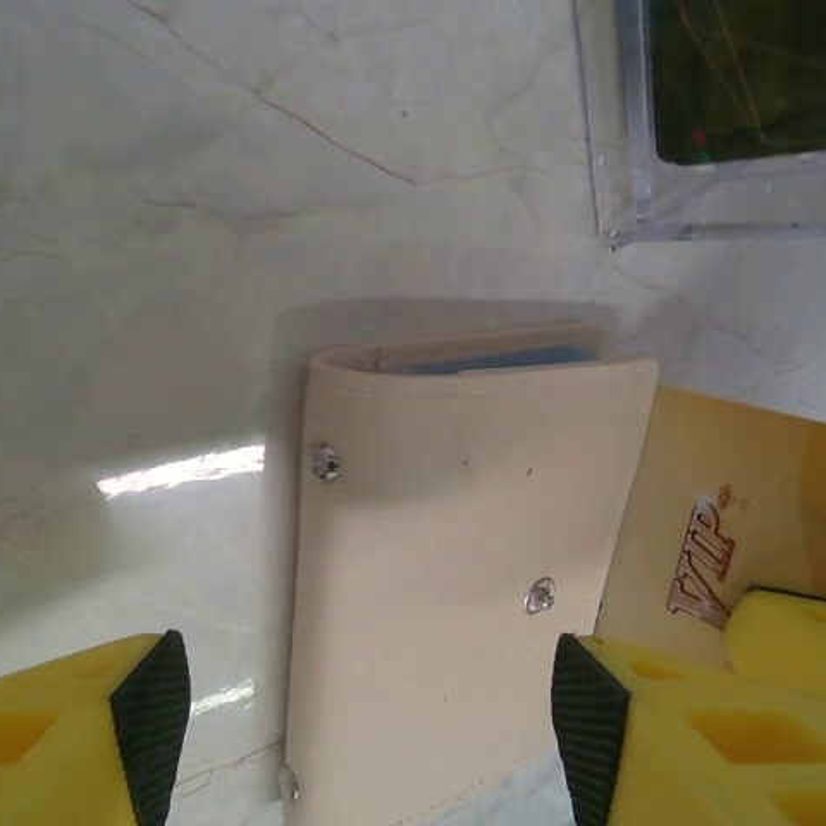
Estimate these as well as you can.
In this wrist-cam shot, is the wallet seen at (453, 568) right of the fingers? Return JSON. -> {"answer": true}
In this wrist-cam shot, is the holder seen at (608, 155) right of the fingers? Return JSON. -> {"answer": true}
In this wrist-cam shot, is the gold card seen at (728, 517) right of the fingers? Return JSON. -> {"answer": true}
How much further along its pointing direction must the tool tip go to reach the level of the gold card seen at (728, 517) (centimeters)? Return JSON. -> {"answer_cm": 5.1}
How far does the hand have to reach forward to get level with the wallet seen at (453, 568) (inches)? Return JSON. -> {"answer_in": 1.3}
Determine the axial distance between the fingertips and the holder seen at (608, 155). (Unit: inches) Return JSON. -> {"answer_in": 2.9}
